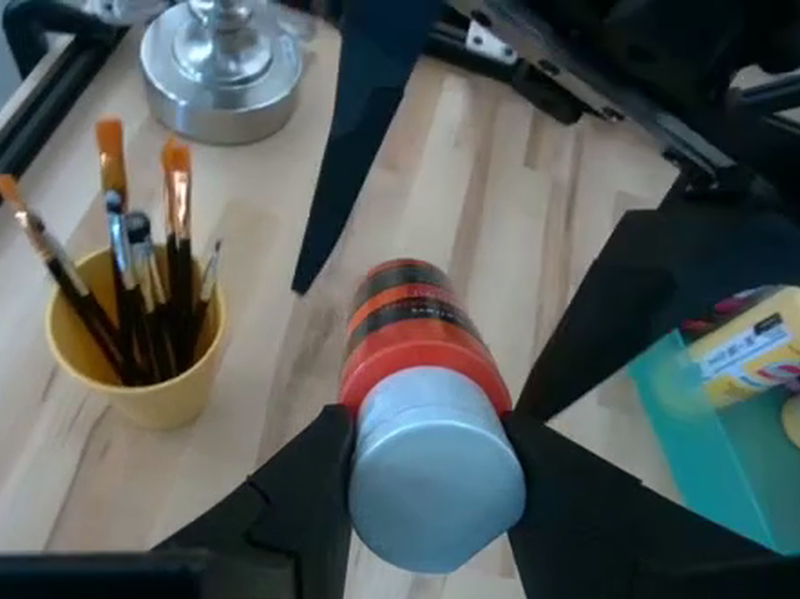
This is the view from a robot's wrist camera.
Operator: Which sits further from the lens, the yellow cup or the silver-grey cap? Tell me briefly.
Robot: My answer is the yellow cup.
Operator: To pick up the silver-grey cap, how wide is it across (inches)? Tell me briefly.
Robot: The silver-grey cap: about 1.0 inches.
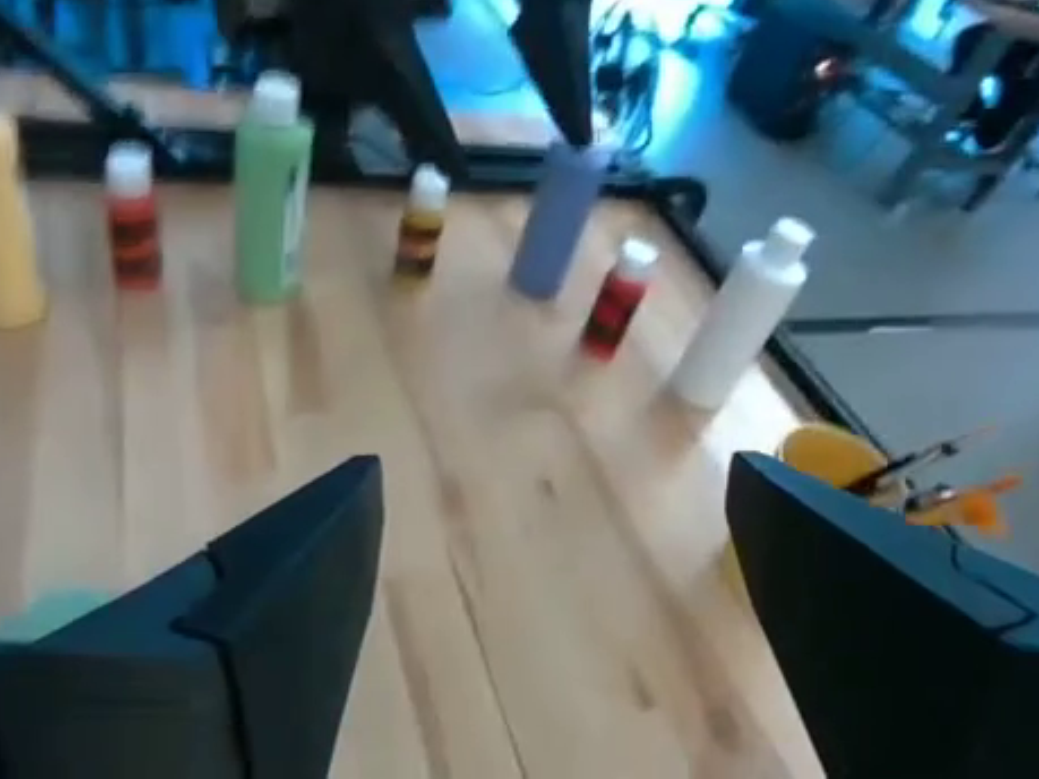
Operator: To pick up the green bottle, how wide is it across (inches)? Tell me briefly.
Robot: The green bottle: about 1.9 inches.
